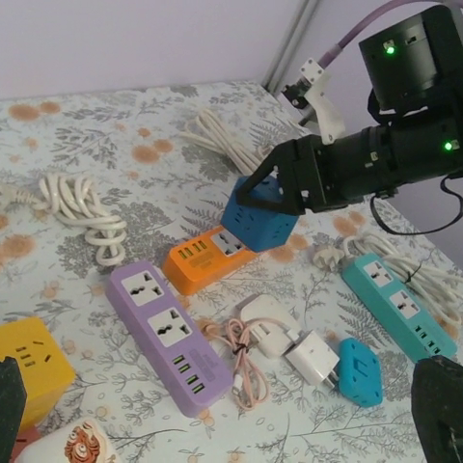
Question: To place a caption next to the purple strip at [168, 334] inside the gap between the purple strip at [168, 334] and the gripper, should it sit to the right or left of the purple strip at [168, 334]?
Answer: Right.

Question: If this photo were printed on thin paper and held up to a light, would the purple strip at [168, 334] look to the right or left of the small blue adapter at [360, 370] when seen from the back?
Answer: Right.

